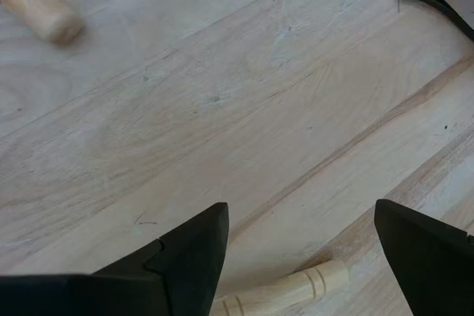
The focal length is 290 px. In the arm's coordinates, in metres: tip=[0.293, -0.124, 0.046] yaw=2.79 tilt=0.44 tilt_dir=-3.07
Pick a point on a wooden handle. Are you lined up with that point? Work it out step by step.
Wooden handle: at (280, 288)
Where the gripper would land: (254, 180)
Offset right in the picture: about 0.007 m
Offset up in the picture: about -0.058 m
Picture right, in the arm's axes = (cos(yaw), sin(yaw)) = (cos(2.79), sin(2.79)) = (-0.939, 0.344)
Picture up, in the arm's axes = (-sin(yaw), cos(yaw)) = (-0.344, -0.939)
Move = offset right * picture right + offset up * picture up = 0.007 * (-0.939, 0.344) + (-0.058) * (-0.344, -0.939) = (0.013, 0.057) m
Goal = tip + move = (0.293, -0.124) + (0.013, 0.057) = (0.306, -0.067) m
Length of the move = sqrt(0.013^2 + 0.057^2) = 0.058 m
Lined up (within 0.02 m)? 0.058 >= 0.02, so no
